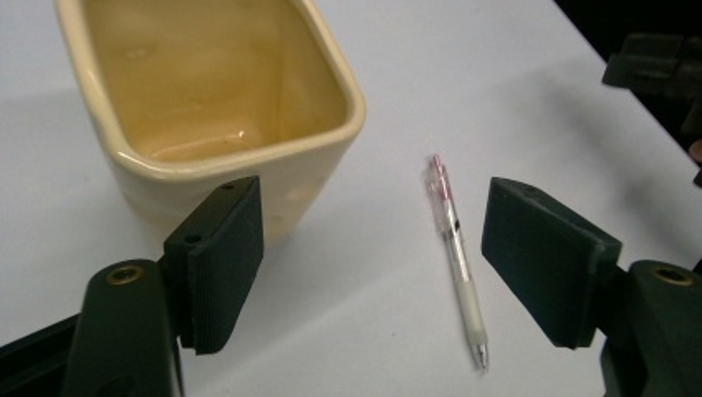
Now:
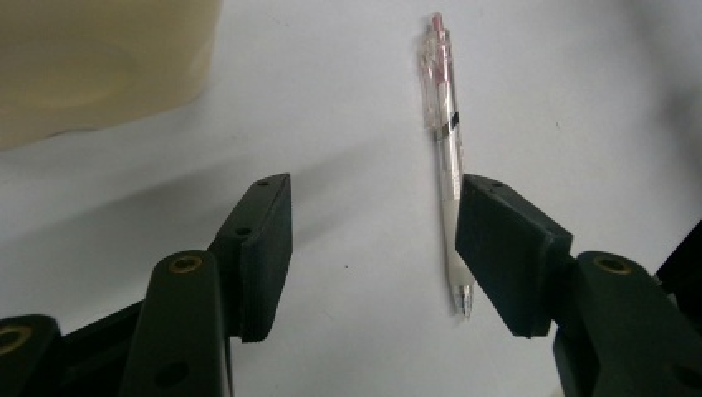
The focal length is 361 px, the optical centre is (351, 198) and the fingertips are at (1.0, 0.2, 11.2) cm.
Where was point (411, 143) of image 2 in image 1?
[428, 243]
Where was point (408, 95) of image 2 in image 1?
[421, 209]
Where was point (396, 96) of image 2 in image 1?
[414, 213]
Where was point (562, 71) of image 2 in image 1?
[533, 180]
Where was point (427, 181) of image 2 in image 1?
[443, 269]
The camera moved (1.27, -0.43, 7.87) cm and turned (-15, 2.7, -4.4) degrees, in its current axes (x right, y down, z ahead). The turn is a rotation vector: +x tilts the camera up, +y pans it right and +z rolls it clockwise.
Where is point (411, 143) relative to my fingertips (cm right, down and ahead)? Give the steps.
Same point in image 1: (428, 243)
Lens distortion: small, but the point shifts too little to triangulate reliably
Depth ≈ 17.4 cm
Right of the camera = (x − centre x) × depth ÷ focal length = (411 − 351) × 17.4 ÷ 361 = 2.9 cm
Down from the camera = (y − centre y) × depth ÷ focal length = (143 − 198) × 17.4 ÷ 361 = -2.7 cm
From the fingertips = (right, down, depth) − fingertips = (2.9, -2.7, 17.4) − (1.0, 0.2, 11.2) = (1.9, -2.9, 6.2) cm
Between the fingers? no
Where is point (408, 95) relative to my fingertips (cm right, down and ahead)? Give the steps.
Same point in image 1: (421, 209)
Lens distortion: small, but the point shifts too little to triangulate reliably
Depth ≈ 17.7 cm
Right of the camera = (x − centre x) × depth ÷ focal length = (408 − 351) × 17.7 ÷ 361 = 2.8 cm
Down from the camera = (y − centre y) × depth ÷ focal length = (95 − 198) × 17.7 ÷ 361 = -5.1 cm
From the fingertips = (right, down, depth) − fingertips = (2.8, -5.1, 17.7) − (1.0, 0.2, 11.2) = (1.8, -5.3, 6.5) cm
Between the fingers? no
